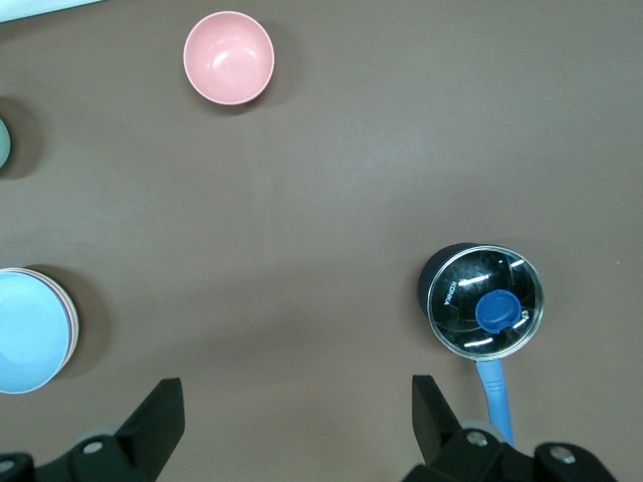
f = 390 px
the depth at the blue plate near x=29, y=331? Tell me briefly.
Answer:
0.645 m, roughly.
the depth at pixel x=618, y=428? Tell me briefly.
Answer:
0.673 m, roughly.
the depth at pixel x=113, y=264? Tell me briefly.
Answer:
0.664 m, roughly.
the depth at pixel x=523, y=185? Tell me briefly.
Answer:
0.637 m, roughly.
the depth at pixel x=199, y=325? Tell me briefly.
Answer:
0.671 m, roughly.
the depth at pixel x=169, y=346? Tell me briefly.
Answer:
0.675 m, roughly.
